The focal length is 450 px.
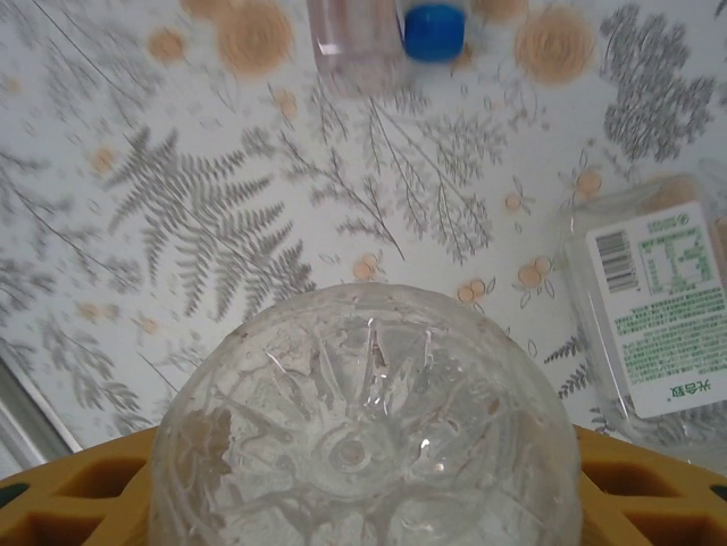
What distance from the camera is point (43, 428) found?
11.55 inches

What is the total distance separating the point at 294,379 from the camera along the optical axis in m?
0.069

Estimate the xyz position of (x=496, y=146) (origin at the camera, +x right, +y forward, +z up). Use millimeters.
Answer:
(75, 252, 71)

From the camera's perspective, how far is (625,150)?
244mm

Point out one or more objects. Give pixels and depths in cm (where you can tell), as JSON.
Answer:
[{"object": "white-labelled bottle", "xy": [656, 313], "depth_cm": 20.8}, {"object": "clear bottle", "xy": [369, 421]}]

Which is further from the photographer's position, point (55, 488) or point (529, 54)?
point (529, 54)

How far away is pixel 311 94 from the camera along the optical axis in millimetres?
263

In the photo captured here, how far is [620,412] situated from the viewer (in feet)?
0.818

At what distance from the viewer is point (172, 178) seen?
0.904ft

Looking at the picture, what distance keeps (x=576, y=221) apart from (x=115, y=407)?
305 millimetres

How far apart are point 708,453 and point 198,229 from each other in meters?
0.320

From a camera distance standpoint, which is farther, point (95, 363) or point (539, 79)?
point (95, 363)

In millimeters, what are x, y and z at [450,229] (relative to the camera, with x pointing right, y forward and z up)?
(49, 257, 25)

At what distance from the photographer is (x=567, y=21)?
0.804 feet

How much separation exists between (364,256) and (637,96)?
17.4 cm

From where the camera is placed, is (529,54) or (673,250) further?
(529,54)

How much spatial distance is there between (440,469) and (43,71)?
346mm

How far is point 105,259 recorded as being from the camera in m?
0.283
